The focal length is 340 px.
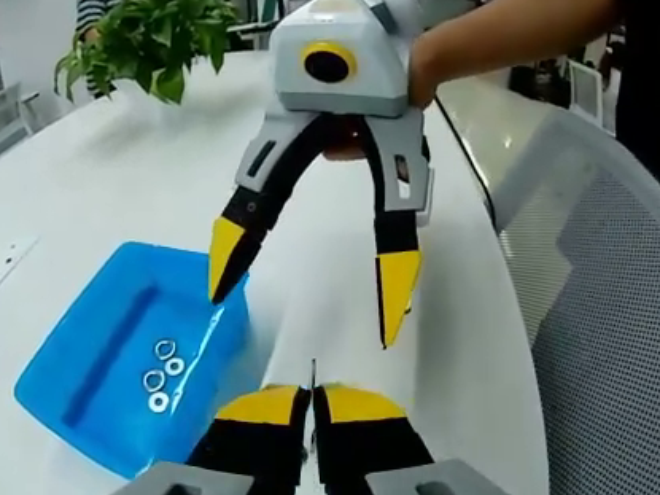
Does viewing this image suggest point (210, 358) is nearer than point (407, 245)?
No

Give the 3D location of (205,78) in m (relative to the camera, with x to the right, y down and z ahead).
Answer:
(-0.428, -0.590, 1.014)

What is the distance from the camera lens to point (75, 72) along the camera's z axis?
42.6 cm

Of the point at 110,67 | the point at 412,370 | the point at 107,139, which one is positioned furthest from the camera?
the point at 107,139

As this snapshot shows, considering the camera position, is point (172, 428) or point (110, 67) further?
point (110, 67)

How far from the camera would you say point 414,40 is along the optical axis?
0.156 metres

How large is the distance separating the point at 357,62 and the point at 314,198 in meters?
0.263

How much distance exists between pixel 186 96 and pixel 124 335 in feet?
2.666

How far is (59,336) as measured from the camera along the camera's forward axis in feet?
0.577

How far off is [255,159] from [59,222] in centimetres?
37.2

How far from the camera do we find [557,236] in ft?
0.967

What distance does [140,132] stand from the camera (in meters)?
0.609

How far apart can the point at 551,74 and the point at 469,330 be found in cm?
544.6

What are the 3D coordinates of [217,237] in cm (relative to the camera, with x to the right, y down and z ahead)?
(-6.5, -0.5, 18.6)

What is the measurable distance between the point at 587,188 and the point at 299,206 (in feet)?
1.066

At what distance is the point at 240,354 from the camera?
0.237 meters

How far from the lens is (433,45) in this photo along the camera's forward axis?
0.217 meters

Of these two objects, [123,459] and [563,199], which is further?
[563,199]

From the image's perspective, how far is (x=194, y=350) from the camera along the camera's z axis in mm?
233

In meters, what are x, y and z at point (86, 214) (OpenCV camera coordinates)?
(-0.335, -0.044, 0.376)

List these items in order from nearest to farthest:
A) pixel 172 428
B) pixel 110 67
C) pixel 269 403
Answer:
pixel 269 403 < pixel 172 428 < pixel 110 67

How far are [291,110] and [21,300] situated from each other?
35.0 centimetres

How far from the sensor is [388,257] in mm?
167
